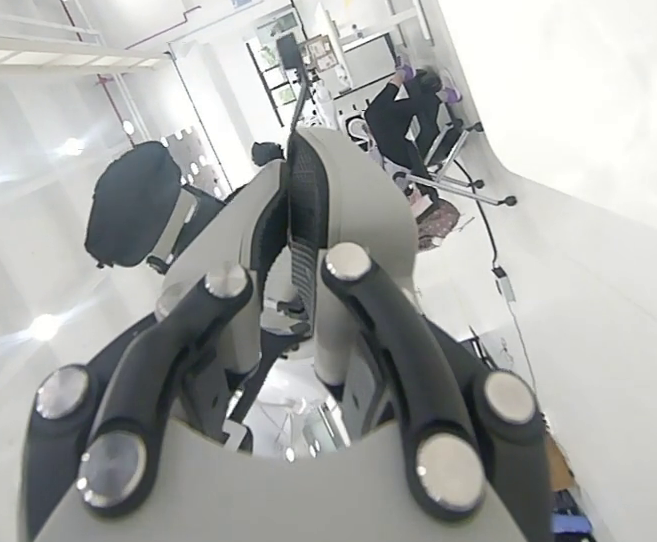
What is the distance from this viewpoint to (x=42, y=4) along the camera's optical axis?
18.187 ft

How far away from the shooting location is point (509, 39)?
43.9 centimetres

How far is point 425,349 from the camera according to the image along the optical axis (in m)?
0.080

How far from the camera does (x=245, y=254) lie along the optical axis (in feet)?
0.325

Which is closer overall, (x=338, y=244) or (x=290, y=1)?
(x=338, y=244)

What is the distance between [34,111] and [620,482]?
23.184ft

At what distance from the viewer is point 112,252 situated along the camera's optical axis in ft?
0.686

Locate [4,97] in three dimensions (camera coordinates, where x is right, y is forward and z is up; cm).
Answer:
(-428.4, 513.2, 223.8)

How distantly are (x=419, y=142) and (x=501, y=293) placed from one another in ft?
5.159

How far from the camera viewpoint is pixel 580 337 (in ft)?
8.937

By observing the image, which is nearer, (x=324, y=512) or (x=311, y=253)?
(x=324, y=512)

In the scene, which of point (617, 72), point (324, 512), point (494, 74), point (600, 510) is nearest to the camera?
point (324, 512)

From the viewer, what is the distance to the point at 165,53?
21.305 feet

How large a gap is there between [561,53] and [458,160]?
3.125 meters

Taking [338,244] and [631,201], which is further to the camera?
[631,201]

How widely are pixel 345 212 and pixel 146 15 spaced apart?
7.915 metres

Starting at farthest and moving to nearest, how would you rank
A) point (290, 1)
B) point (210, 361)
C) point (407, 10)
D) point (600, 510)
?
1. point (290, 1)
2. point (600, 510)
3. point (407, 10)
4. point (210, 361)

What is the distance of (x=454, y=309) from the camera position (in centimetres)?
546.1

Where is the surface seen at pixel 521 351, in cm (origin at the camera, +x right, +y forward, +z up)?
(153.2, 403.5, -56.8)

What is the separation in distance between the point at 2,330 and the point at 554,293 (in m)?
5.119

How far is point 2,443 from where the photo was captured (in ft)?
14.991

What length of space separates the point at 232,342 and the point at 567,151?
45.9 cm

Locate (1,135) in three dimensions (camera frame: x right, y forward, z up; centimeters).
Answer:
(-416.9, 506.6, 168.5)
